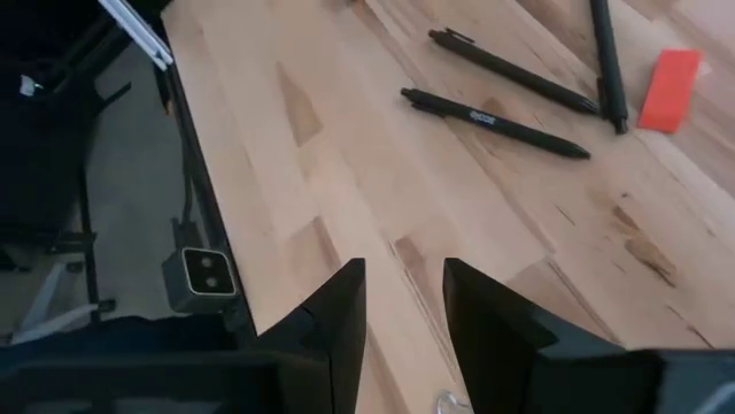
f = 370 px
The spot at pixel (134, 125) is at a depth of 79.7 in.
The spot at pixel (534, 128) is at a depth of 9.7 in.
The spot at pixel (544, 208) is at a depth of 9.1 in.
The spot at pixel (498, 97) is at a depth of 10.4 in.
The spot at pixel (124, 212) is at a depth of 72.9 in.
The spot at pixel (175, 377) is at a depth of 1.4 in.
